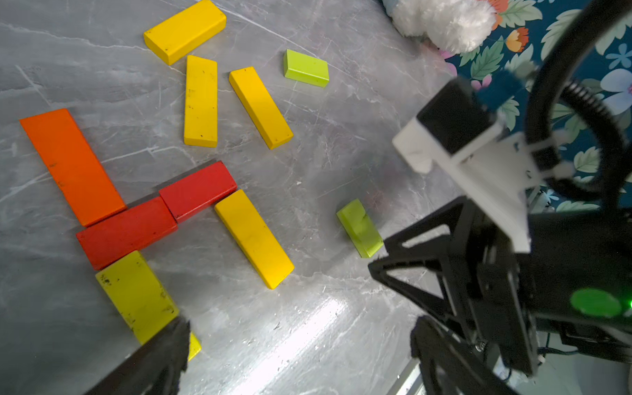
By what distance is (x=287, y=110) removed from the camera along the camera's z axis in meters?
0.290

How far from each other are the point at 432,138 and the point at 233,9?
1.013ft

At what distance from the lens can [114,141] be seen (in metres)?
0.198

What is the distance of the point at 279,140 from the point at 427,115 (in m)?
0.165

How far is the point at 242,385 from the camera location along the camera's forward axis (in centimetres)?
19.4

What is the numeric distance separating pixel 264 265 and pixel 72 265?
14.3cm

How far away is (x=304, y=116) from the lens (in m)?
0.299

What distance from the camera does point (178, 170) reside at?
21.5 centimetres

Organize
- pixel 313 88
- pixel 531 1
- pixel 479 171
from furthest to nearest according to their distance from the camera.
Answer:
pixel 531 1 → pixel 313 88 → pixel 479 171

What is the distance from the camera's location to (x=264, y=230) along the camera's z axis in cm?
22.2

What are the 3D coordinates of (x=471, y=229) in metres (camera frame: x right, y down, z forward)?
(0.089, 0.017, 0.138)

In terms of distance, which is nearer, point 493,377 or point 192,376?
point 493,377

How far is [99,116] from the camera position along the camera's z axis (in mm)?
197

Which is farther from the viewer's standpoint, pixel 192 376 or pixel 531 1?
pixel 531 1

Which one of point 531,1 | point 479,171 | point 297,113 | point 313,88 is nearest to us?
point 479,171

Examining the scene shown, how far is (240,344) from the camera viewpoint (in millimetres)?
201

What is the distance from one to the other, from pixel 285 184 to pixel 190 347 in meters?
0.160

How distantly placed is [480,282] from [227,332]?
0.192m

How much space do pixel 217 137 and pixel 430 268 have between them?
213 millimetres

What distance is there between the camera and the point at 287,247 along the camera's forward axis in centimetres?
24.3

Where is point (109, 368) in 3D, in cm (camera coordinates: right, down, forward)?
(-14.9, 11.5, 16.1)

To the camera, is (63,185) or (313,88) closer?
(63,185)

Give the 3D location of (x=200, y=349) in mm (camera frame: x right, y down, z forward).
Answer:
(-91, 112, 179)
